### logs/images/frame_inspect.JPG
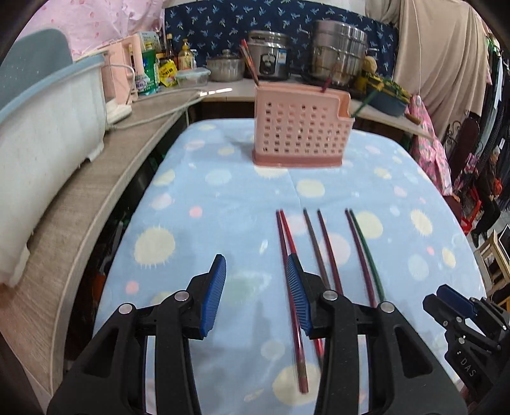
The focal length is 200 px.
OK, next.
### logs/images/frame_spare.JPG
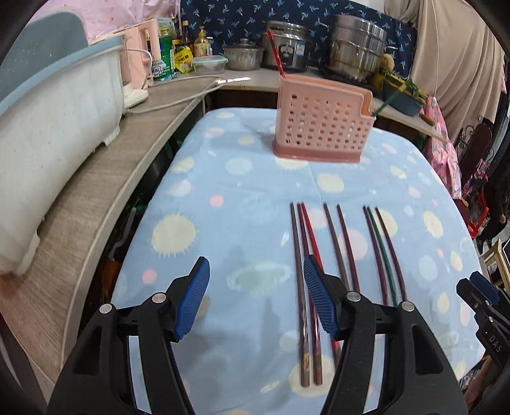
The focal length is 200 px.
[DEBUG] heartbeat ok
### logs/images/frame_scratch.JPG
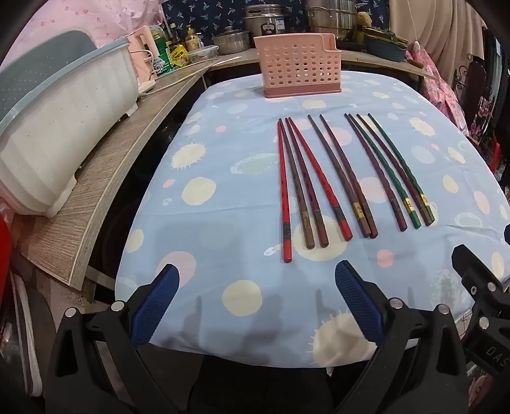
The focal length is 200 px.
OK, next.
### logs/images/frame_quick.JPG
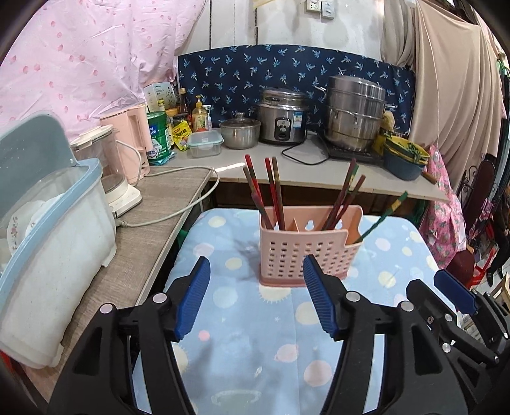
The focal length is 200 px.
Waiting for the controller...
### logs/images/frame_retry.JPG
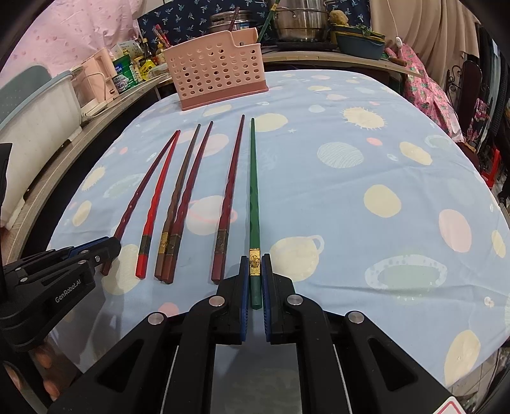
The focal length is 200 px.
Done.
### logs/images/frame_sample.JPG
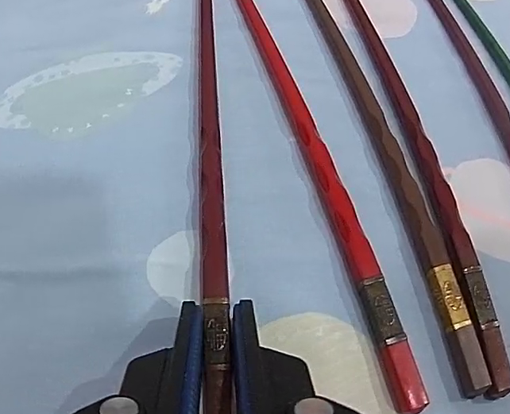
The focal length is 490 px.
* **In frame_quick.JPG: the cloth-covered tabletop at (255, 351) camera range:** 253mm
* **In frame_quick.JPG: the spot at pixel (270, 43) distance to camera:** 851mm
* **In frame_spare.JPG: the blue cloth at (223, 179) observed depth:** 306mm
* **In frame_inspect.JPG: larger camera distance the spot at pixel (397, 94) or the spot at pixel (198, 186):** the spot at pixel (397, 94)
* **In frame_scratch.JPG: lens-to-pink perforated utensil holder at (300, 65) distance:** 322mm
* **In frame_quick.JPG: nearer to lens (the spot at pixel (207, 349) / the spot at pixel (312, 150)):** the spot at pixel (207, 349)
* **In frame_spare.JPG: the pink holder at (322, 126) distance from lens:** 300mm
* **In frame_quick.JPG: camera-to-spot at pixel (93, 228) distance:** 238mm
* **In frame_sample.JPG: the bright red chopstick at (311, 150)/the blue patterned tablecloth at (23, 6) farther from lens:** the blue patterned tablecloth
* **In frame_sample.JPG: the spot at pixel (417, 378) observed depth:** 121mm
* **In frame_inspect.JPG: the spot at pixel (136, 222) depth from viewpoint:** 255mm
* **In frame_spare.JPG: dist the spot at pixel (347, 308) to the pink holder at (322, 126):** 304mm
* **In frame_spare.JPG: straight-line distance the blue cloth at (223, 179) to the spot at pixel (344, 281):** 229mm
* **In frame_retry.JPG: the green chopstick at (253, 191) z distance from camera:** 165mm
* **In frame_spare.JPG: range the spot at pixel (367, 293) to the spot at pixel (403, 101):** 854mm
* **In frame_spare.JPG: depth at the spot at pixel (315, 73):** 819mm
